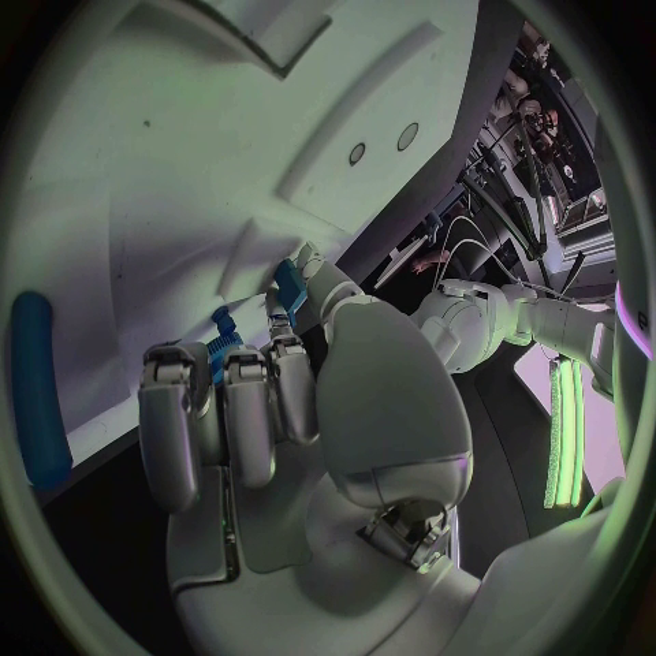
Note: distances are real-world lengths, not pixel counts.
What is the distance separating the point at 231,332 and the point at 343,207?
0.12m

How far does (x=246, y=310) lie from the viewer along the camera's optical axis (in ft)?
0.55

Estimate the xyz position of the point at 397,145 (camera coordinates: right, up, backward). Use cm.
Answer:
(5.4, 10.7, -10.2)

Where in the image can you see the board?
(164, 179)

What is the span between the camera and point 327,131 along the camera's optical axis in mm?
68

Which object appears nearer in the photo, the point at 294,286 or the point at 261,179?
the point at 261,179

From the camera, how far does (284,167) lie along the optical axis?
76 mm

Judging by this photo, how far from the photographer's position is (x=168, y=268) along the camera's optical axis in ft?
0.22

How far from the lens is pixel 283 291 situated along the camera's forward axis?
130 mm

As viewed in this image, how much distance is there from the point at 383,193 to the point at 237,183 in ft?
0.48

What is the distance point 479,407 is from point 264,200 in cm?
266.5

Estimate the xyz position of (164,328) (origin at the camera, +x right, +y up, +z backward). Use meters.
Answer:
(-0.099, 0.000, -0.091)

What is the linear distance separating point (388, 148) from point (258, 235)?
0.329ft

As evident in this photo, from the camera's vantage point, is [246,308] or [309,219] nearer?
[309,219]

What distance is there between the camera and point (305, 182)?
3.27 inches

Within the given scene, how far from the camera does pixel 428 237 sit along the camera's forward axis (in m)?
1.23

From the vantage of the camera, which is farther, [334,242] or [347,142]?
[334,242]

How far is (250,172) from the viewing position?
6.6cm
